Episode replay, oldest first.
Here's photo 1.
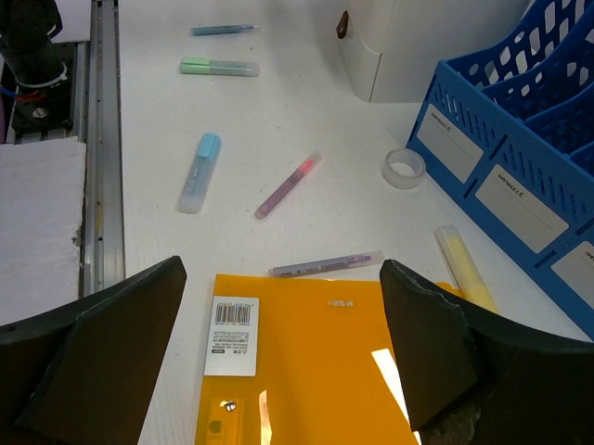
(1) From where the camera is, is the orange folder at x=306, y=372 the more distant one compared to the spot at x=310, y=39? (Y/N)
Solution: N
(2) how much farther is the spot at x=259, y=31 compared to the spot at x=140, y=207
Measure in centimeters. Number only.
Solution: 22.5
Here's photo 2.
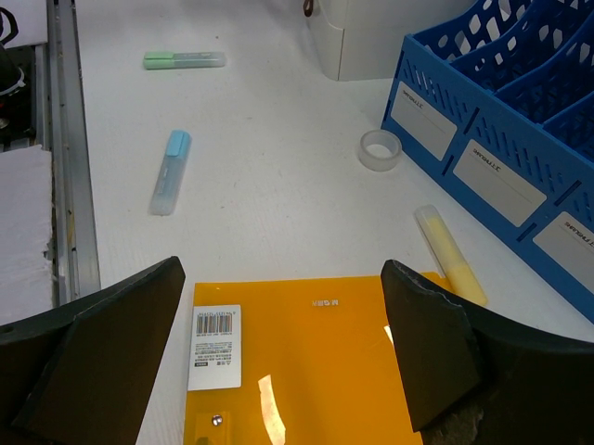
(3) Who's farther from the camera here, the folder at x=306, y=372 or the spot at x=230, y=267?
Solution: spot at x=230, y=267
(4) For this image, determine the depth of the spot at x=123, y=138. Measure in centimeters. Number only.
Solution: 45.5
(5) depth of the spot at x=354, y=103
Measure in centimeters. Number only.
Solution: 49.5
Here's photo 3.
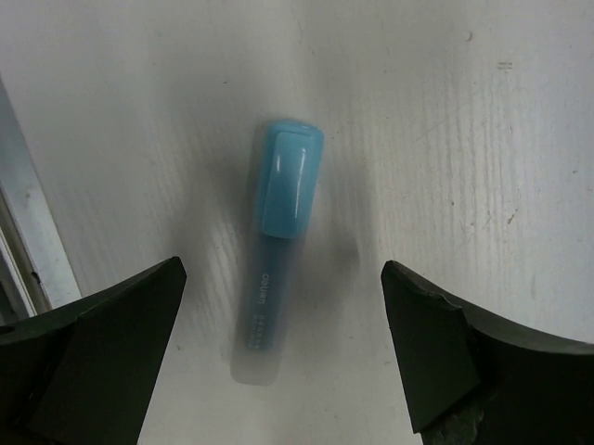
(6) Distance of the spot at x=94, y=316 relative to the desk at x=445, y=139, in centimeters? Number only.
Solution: 14.4
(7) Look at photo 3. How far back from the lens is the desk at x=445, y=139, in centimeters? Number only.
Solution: 15.5
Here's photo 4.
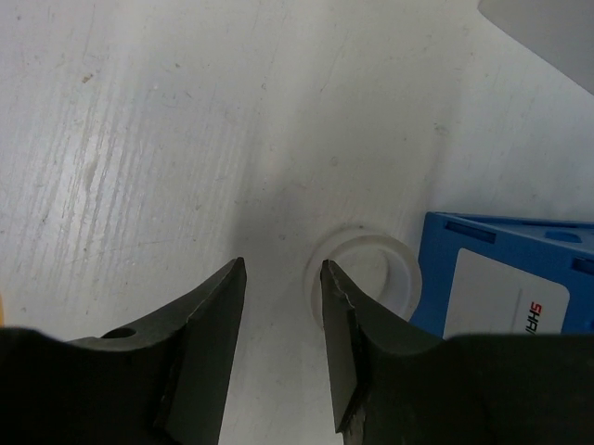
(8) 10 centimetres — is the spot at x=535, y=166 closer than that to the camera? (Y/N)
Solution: N
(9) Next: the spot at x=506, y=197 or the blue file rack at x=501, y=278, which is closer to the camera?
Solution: blue file rack at x=501, y=278
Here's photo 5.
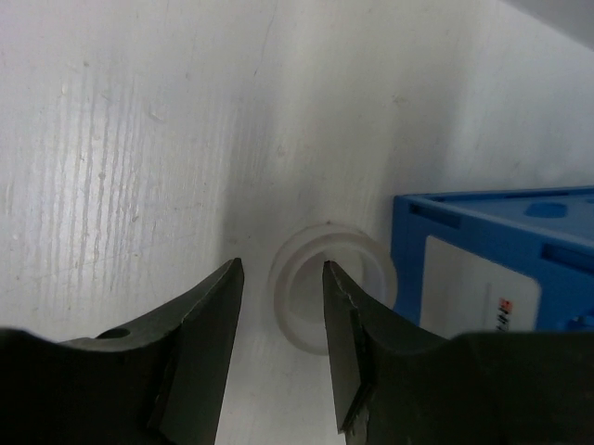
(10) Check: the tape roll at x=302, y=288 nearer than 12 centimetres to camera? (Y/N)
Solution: N
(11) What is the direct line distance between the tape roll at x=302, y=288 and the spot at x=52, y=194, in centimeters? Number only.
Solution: 10.2
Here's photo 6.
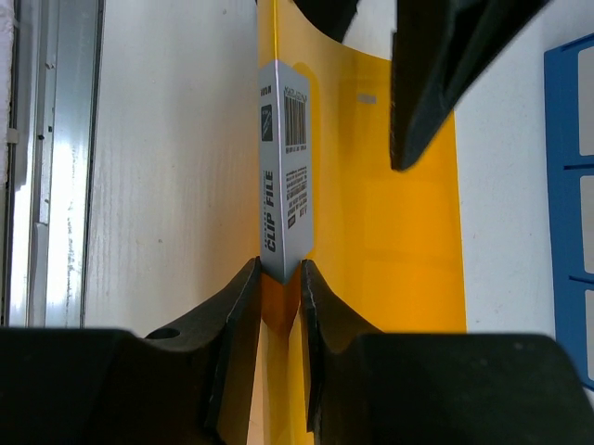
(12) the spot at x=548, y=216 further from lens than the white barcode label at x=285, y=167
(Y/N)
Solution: Y
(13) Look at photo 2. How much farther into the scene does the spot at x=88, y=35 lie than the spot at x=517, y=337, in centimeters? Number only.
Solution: 50.6
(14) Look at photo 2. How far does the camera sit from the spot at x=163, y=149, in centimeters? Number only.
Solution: 44.6
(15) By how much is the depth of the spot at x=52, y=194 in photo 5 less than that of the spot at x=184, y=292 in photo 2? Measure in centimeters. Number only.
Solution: 21.5
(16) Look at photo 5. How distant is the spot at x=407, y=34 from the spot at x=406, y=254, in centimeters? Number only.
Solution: 8.7
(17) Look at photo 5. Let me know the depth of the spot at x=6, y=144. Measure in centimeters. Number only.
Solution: 12.6
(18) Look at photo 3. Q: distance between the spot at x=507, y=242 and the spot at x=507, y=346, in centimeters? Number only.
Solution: 11.8
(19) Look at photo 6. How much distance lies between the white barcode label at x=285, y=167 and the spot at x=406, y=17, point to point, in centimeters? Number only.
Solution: 6.5
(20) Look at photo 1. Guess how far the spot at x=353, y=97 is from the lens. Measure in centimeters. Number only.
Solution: 53.8
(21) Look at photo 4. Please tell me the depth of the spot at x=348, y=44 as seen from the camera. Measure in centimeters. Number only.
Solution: 15.3
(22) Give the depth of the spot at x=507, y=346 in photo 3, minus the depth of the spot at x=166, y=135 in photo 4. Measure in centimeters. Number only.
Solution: -8.1
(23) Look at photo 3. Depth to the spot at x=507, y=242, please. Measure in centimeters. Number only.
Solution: 16.7
